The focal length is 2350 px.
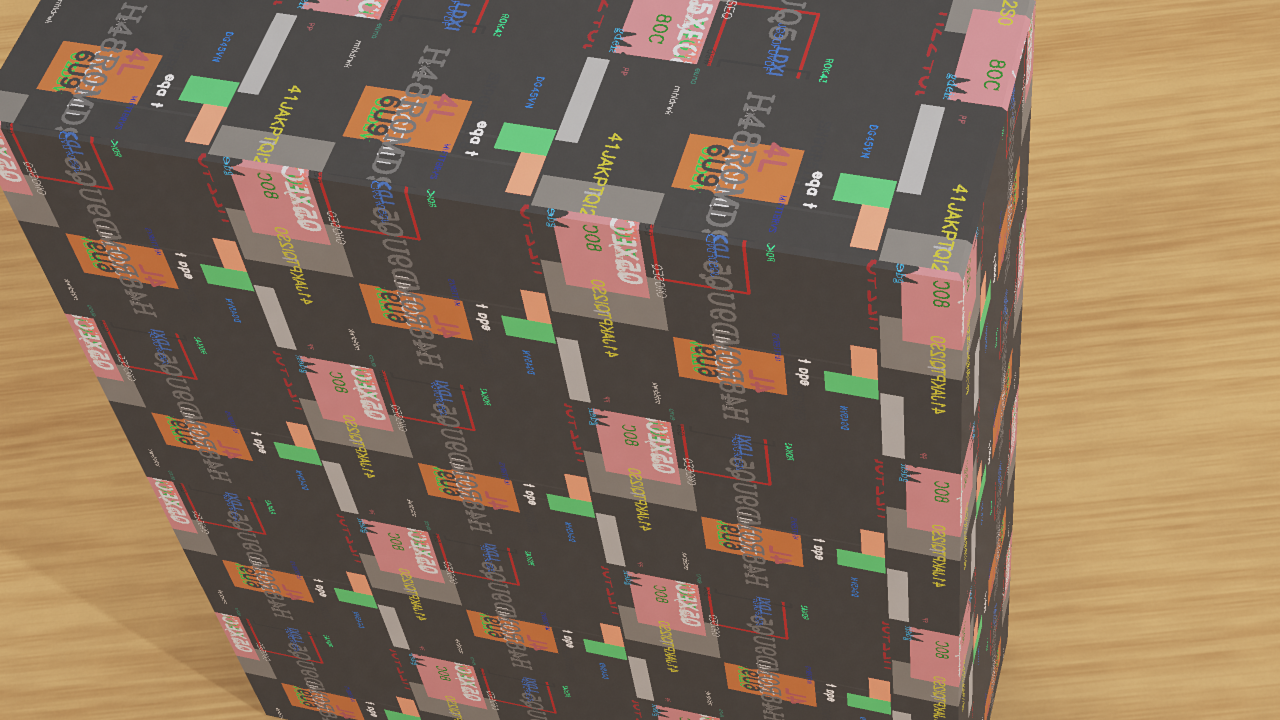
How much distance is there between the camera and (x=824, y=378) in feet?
1.180

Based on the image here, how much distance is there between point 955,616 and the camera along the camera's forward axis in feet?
1.336

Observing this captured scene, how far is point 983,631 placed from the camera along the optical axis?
45.8 cm

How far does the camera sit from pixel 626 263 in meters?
0.350

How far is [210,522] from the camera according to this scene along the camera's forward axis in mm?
459

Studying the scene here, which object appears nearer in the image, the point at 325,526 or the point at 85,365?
the point at 325,526

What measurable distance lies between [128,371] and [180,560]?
0.147 m

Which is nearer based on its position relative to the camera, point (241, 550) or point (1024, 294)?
point (241, 550)

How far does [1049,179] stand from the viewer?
1.964ft

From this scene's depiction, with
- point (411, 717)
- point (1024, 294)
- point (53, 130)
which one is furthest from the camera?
point (1024, 294)

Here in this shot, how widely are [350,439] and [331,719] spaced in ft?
0.411

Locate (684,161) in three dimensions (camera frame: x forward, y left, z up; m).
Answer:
(0.348, -0.007, 0.029)

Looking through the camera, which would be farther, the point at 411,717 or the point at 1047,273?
the point at 1047,273

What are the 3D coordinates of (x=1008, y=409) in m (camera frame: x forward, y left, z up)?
(0.431, -0.067, -0.009)

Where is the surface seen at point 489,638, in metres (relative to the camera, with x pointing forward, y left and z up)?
(0.466, 0.030, -0.055)

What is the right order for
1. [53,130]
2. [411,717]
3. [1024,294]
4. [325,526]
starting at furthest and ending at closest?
[1024,294], [411,717], [325,526], [53,130]

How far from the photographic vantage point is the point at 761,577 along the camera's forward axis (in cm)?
41.5

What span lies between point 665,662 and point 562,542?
4.2 cm

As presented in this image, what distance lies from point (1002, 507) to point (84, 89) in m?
0.191

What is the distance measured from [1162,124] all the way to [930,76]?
26.9 centimetres

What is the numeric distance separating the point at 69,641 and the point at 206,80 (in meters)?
0.221

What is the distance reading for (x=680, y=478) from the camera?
396 mm

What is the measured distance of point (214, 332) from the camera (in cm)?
40.0
